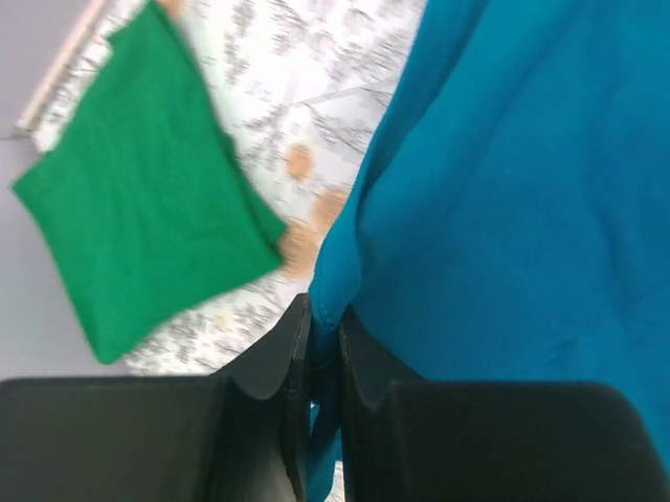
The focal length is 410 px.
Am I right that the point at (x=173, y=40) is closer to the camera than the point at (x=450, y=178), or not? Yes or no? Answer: No.
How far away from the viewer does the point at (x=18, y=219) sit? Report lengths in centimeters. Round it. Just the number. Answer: 42
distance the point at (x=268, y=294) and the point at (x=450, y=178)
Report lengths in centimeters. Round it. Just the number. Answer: 16
